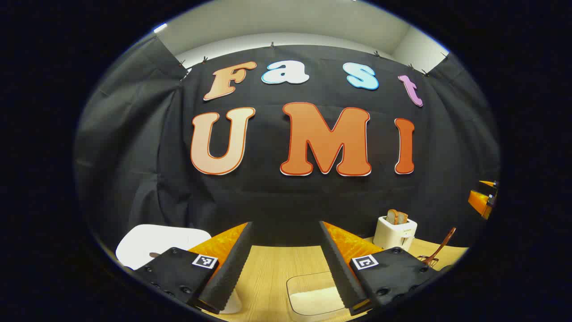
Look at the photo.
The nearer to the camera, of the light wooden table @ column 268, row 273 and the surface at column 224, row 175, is the light wooden table @ column 268, row 273.
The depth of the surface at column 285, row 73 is 0.587 m.
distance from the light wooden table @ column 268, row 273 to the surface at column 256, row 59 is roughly 1.229 m
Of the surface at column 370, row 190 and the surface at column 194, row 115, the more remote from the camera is the surface at column 194, row 115.
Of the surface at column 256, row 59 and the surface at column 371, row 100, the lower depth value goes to the surface at column 371, row 100.
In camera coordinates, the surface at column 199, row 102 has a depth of 0.627 m.
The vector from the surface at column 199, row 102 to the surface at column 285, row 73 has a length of 0.504 m.
